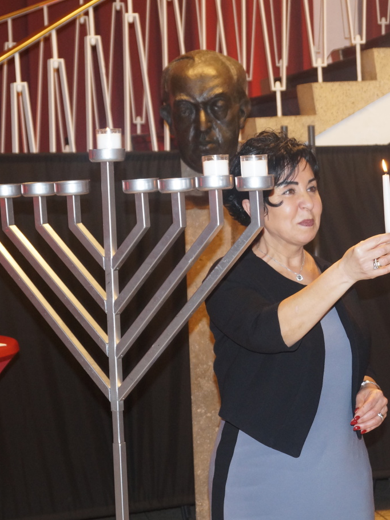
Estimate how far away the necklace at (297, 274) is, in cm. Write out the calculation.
Edge pixels: (262, 256), (305, 259)
Real span: about 8.5 cm
Span in pixels = sqrt((305 - 262)^2 + (259 - 256)^2) = 43 px
Focal length: about 1430 px
Distance = focal length * real span / span in pixels = 1430 * 8.5 / 43 = 282.7 cm
